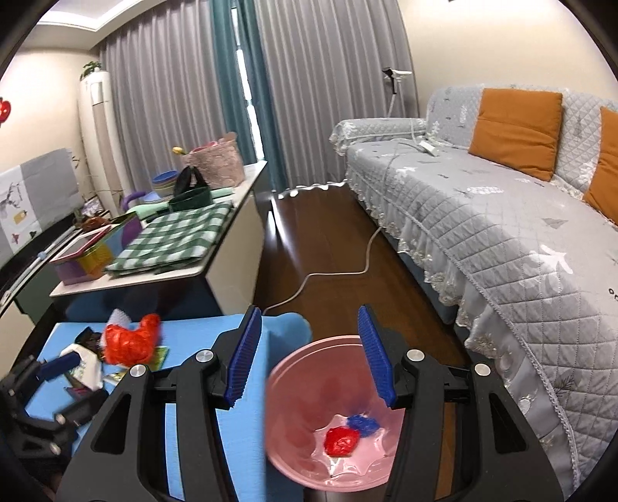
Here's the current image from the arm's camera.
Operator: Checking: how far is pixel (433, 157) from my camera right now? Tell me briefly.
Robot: 34.1 in, roughly.
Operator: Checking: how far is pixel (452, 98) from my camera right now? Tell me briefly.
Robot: 42.2 in, roughly.
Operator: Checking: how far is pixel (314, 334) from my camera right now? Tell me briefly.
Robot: 28.0 in, roughly.
